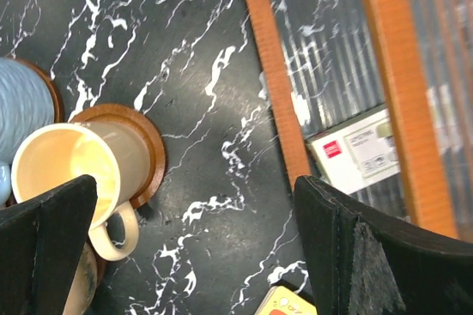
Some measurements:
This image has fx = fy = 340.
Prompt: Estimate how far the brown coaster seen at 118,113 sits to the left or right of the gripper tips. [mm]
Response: 81 millimeters left

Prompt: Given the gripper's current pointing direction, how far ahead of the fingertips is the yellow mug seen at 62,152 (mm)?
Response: 87 millimeters

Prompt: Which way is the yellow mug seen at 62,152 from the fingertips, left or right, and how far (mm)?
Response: 112 millimeters left

